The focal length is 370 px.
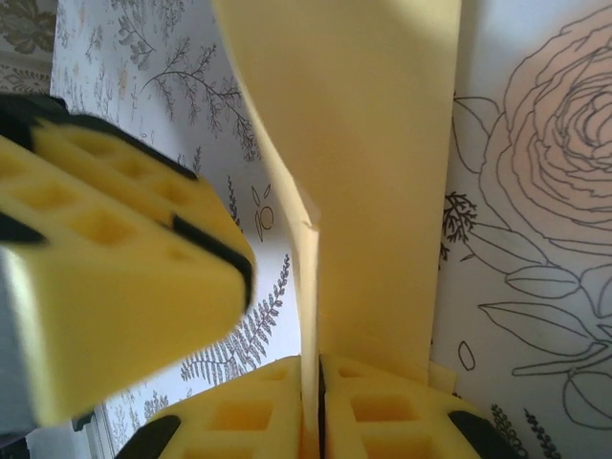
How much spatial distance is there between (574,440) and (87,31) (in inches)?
15.01

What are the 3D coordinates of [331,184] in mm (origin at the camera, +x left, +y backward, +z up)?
(-6, -93, 11)

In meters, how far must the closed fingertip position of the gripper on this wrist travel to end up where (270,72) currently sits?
0.087

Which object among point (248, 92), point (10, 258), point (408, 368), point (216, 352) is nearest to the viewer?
point (10, 258)

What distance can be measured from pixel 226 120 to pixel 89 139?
5.5cm

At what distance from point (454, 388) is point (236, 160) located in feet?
0.327

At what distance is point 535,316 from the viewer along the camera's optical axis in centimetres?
6.4

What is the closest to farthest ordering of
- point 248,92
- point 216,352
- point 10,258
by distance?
point 10,258 < point 248,92 < point 216,352

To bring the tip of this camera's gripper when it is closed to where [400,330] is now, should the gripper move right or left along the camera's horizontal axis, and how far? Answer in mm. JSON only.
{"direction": "right", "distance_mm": 19}

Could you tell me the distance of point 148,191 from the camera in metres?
0.086

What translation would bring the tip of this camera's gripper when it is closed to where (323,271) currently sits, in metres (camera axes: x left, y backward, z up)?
(-0.003, -0.001, 0.025)

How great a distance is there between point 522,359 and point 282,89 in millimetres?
90

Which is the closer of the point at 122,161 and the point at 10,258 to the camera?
the point at 10,258

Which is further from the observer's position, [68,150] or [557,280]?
[68,150]

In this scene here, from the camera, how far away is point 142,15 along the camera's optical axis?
0.678 ft

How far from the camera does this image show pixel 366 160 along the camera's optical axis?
86 mm

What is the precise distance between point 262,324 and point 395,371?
0.179 feet

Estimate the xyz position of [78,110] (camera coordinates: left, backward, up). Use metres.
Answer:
(0.205, -0.330, 0.106)

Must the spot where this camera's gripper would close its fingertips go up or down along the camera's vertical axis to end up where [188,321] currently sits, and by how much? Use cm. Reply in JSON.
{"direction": "up", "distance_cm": 1.7}

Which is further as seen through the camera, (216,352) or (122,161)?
(216,352)

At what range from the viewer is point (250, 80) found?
121mm

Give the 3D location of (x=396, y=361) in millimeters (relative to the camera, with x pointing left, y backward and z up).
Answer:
(-20, -83, -30)

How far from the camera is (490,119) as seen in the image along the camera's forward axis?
69 mm

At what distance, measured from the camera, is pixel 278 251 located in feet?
0.385

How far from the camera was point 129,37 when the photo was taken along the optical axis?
223 mm

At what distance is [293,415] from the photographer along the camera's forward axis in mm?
63
